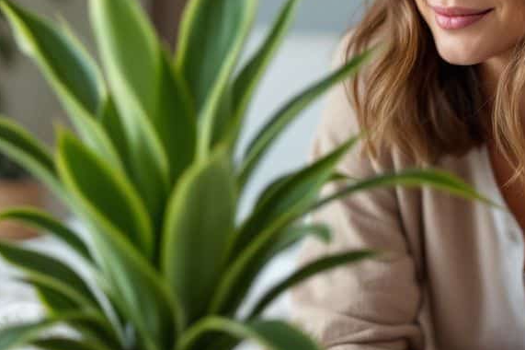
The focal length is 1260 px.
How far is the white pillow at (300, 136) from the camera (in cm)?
236.7
